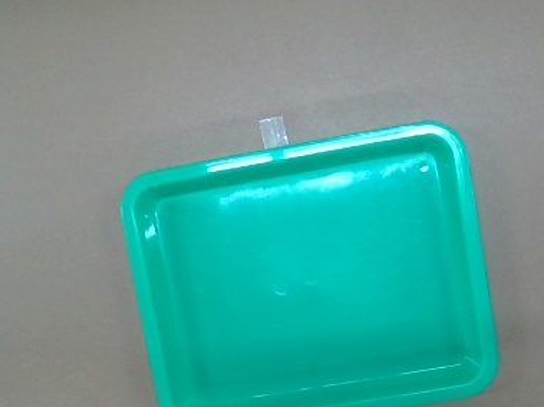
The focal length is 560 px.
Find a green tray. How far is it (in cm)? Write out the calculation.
Pixel: (310, 281)
Edges: (139, 310), (481, 253)
Size in pixels = √((481 − 139)² + (310 − 253)²) = 347 px
Real size ≈ 32.8 cm
Distance from the camera = focal length × real size ÷ size in pixels = 560 × 32.8 ÷ 347 = 52.9 cm
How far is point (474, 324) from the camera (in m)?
0.54
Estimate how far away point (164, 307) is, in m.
0.55
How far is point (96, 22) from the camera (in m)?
0.54
